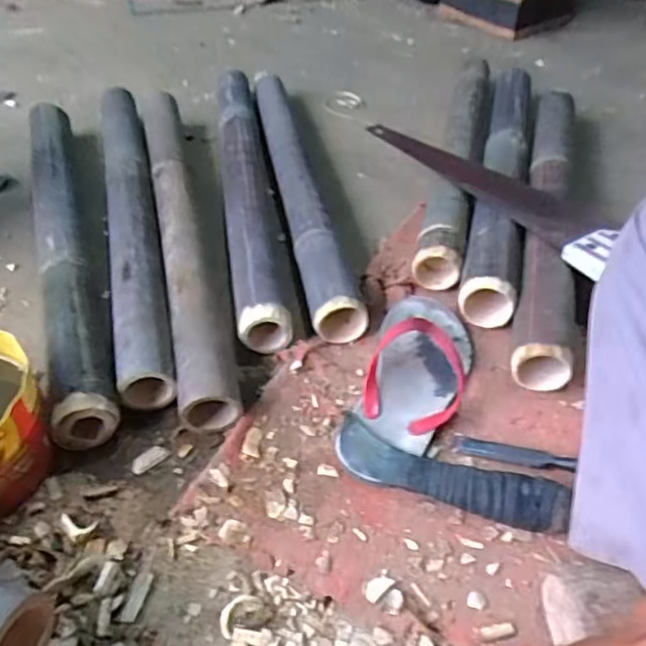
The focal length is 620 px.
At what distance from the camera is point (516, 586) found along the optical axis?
0.485 m

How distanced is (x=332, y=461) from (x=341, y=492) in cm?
3.2

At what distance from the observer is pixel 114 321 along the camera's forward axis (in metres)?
0.641

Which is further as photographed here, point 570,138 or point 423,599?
point 570,138

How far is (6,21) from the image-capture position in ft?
4.592

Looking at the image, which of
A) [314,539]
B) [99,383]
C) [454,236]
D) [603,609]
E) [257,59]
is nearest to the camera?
[603,609]

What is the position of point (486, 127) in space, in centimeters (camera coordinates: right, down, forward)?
(24.7, -29.5, 93.8)

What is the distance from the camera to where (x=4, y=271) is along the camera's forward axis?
2.447 feet

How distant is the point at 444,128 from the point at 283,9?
0.786m

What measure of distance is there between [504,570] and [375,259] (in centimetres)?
38.8

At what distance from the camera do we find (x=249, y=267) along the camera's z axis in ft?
2.241

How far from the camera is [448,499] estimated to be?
1.716 feet

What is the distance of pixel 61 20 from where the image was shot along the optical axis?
1357 mm

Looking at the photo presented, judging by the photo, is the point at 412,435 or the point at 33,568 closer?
the point at 33,568

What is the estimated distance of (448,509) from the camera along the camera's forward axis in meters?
0.526

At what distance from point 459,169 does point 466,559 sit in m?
0.514

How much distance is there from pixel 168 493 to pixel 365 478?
174 millimetres

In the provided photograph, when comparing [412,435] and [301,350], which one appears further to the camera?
[301,350]

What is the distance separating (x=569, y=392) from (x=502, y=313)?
0.347 ft

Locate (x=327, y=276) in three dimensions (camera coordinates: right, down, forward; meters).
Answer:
(0.005, -0.051, 0.670)

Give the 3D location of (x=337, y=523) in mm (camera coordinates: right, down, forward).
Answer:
(12, 167, 518)

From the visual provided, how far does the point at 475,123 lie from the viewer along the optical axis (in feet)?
3.111

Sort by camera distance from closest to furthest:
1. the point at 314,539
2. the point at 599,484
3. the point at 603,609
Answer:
the point at 603,609 < the point at 599,484 < the point at 314,539
